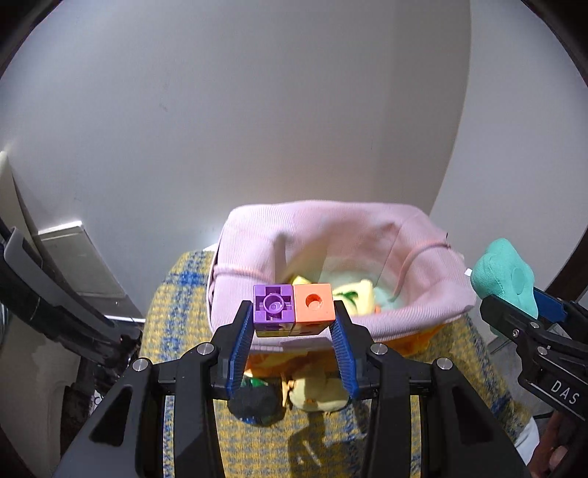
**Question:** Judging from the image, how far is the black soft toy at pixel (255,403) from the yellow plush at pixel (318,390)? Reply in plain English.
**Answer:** Somewhere around 3.0in.

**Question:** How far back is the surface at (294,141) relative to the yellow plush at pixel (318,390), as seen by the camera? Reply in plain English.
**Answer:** That's about 4.2in.

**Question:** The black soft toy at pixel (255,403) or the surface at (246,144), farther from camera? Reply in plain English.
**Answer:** The more distant is the surface at (246,144).

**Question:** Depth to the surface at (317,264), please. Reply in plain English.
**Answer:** It's about 12.8in away.

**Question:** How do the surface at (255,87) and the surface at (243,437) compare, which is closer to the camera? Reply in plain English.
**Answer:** It looks like the surface at (243,437) is nearer.

